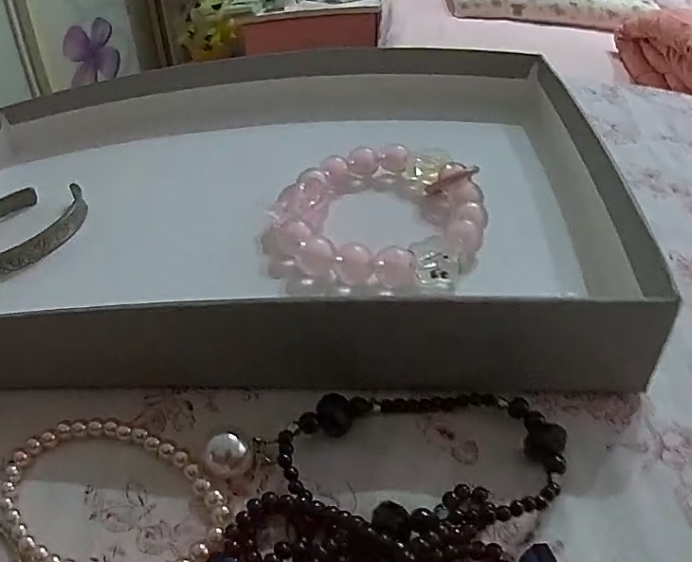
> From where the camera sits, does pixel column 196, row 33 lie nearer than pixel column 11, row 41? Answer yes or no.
no
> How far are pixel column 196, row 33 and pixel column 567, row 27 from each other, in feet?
4.1
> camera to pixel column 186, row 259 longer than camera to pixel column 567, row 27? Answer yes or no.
no
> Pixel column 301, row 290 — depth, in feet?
0.6
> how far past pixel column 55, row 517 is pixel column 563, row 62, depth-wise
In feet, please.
3.8
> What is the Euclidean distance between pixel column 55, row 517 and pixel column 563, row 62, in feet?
4.7
